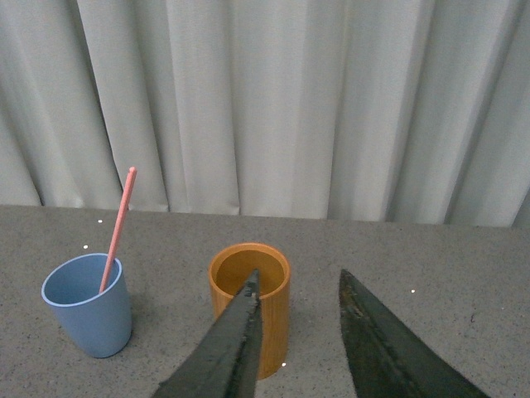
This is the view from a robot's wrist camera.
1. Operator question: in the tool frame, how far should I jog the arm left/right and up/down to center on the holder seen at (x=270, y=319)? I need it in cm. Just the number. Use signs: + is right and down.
[-0.4, 18.6]
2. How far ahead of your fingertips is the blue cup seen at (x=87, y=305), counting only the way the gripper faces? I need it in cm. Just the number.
15.9
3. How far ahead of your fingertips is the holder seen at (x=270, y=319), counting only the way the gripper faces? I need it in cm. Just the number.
14.2
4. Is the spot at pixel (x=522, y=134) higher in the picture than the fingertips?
yes
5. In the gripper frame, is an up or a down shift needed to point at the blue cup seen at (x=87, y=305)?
down
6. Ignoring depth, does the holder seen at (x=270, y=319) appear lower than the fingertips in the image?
yes
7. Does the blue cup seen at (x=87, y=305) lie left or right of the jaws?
left
